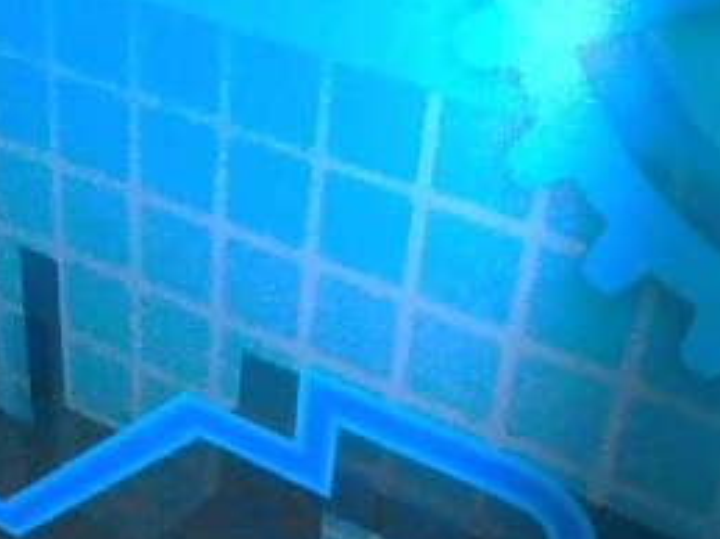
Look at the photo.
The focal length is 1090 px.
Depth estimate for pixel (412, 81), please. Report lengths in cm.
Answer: 32.1
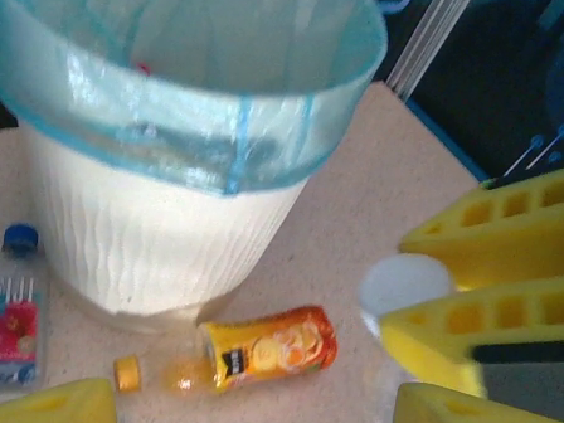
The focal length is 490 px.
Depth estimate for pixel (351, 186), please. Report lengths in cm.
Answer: 70.6
